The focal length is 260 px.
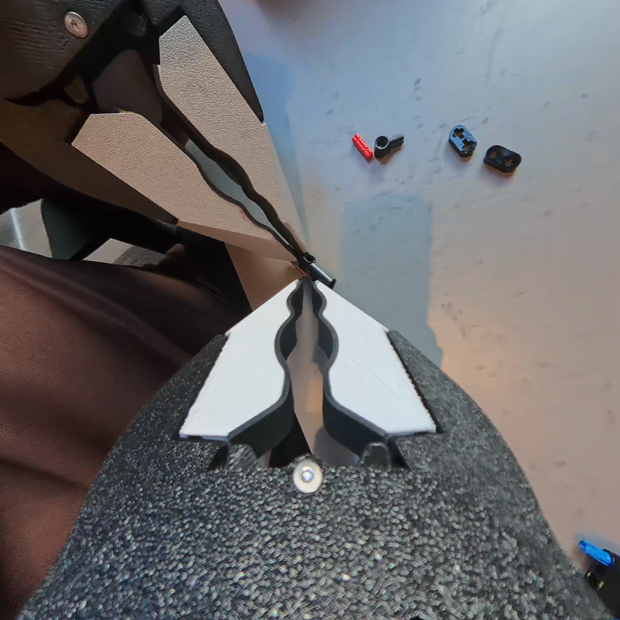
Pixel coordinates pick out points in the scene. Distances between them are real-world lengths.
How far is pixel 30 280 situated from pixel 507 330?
0.278 metres

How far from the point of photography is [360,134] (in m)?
0.148

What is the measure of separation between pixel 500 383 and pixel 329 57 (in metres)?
0.203

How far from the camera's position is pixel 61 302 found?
0.170 metres

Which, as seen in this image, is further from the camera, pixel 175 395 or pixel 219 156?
pixel 219 156

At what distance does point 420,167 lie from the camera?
0.450ft

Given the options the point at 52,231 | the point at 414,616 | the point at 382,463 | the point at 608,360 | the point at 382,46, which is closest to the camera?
the point at 414,616

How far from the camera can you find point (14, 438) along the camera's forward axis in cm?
13.4

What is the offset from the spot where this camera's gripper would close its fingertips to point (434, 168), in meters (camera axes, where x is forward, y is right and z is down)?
(-0.018, 0.065, -0.059)

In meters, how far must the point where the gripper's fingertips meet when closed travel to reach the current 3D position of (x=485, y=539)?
0.125

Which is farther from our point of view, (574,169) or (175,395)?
(574,169)

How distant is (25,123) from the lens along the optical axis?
8.7 centimetres

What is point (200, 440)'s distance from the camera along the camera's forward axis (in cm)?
6.3

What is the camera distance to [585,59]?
112 mm

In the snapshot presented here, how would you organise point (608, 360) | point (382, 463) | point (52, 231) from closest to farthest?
point (382, 463) < point (608, 360) < point (52, 231)

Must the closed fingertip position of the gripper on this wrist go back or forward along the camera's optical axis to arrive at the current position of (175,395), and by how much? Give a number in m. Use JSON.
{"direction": "back", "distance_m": 0.080}

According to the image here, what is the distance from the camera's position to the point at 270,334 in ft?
0.314

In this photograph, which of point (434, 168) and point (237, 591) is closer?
point (237, 591)

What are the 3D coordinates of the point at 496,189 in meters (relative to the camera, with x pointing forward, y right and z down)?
(0.125, 0.090, -0.058)

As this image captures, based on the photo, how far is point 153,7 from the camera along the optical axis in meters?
0.090

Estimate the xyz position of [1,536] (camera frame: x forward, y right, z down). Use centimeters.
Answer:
(12.6, -14.9, 11.0)

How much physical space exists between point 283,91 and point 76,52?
11.4 cm

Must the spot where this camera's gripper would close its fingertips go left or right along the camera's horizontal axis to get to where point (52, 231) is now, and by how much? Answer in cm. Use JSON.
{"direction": "left", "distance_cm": 30.4}

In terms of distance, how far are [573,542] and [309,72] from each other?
0.914ft

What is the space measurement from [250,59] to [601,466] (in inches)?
11.55

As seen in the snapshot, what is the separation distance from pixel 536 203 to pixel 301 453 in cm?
22.4

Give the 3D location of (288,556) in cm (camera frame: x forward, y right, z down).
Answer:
(4.2, -0.3, 3.9)
